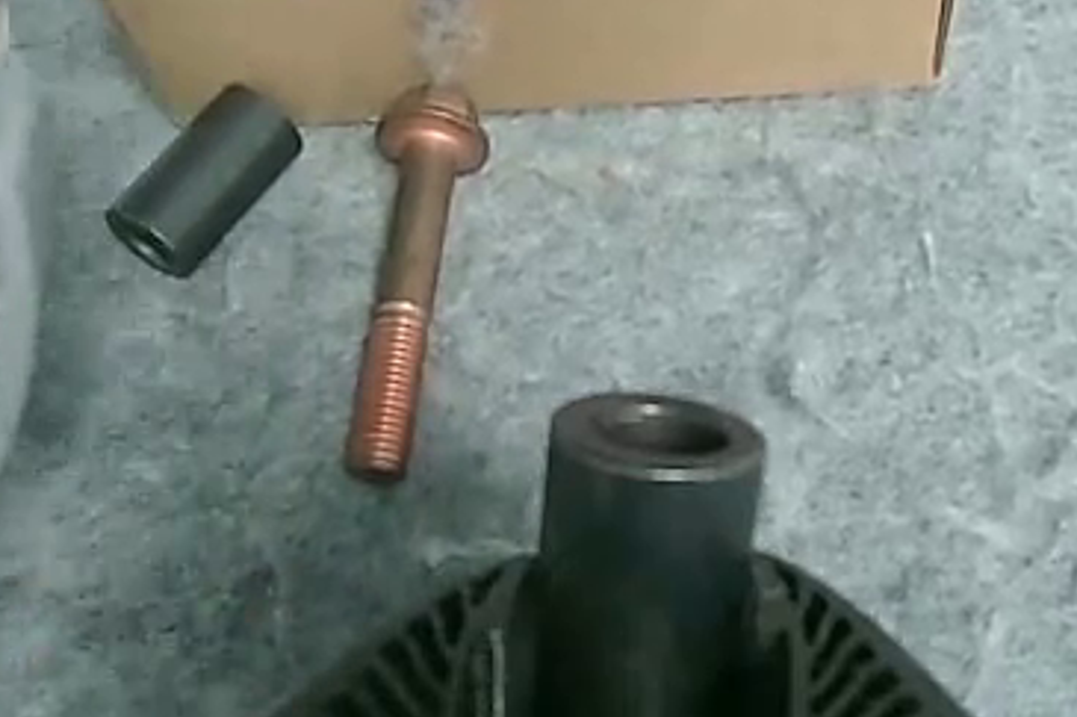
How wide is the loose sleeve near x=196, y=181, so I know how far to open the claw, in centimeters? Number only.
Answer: 1.8
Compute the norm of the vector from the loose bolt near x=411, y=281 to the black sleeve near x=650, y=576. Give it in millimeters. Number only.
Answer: 136
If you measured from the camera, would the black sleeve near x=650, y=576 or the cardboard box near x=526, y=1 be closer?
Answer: black sleeve
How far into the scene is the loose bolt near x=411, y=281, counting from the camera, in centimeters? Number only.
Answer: 23.0
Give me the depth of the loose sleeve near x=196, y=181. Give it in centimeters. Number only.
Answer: 23.9
